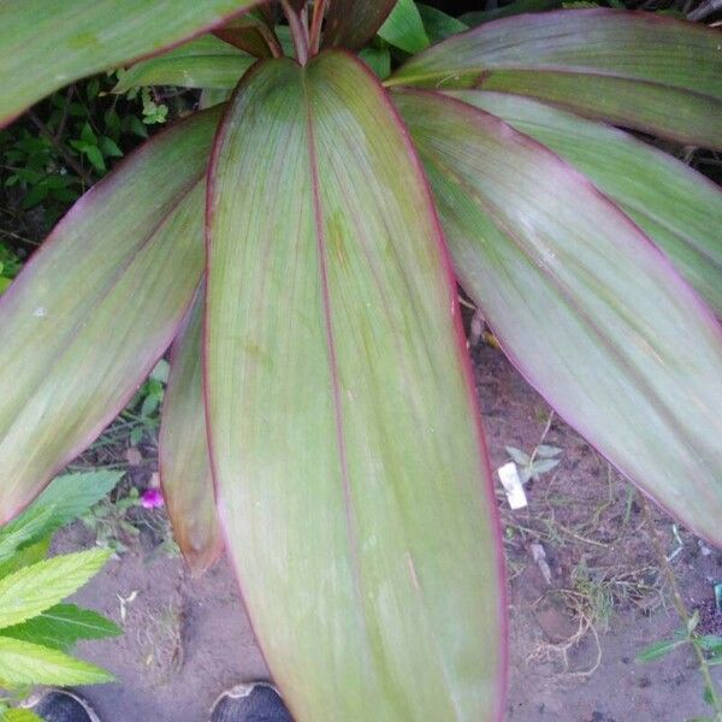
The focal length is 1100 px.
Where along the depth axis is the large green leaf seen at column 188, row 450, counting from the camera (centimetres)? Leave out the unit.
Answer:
90.4
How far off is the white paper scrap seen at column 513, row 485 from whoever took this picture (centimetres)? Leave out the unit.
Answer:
116.7
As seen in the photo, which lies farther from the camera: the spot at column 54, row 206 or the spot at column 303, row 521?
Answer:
spot at column 54, row 206
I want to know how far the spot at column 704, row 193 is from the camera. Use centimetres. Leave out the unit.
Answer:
82.0
